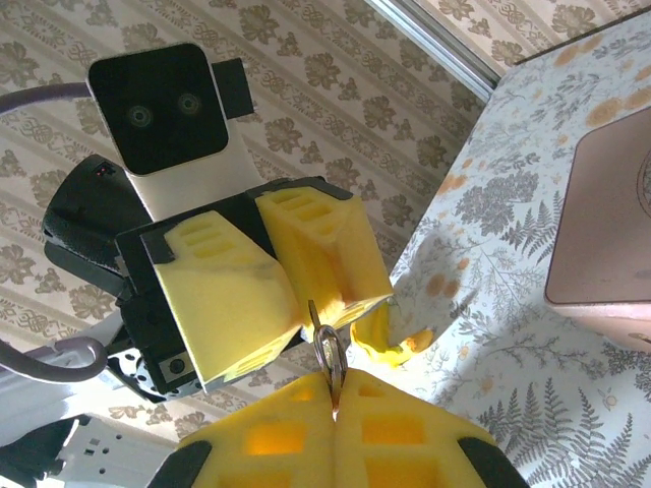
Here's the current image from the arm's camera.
- distance from the padlock at pixel <331, 350> to pixel <546, 114>: 61.7 centimetres
- the padlock at pixel <331, 350> distance from viewpoint: 9.1 centimetres
- pixel <359, 252> depth estimate: 10.7 centimetres
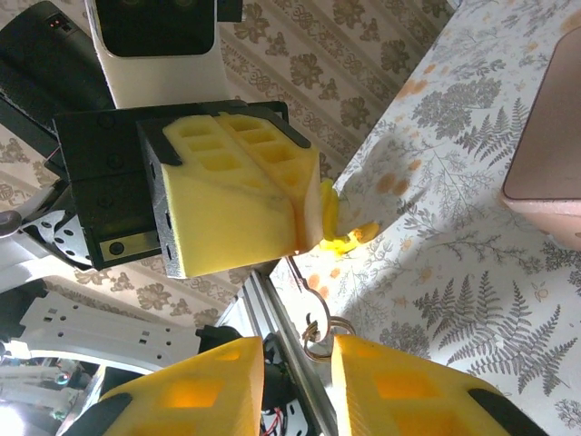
- distance from pixel <123, 74> to the tabletop at pixel <453, 300>: 35.8 centimetres
- pixel <123, 74> distance from viewpoint: 14.1 centimetres
- pixel <236, 336> depth estimate: 47.4 centimetres
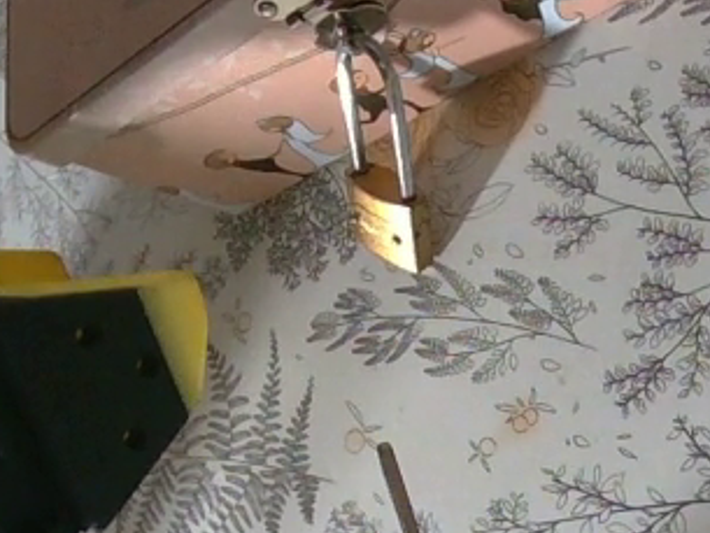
- distance from the padlock at pixel <385, 222> to pixel <5, 473>: 12.6 centimetres
- the padlock at pixel <385, 222> distance from viewpoint: 27.8 centimetres
- pixel <154, 8> depth estimate: 26.3 centimetres
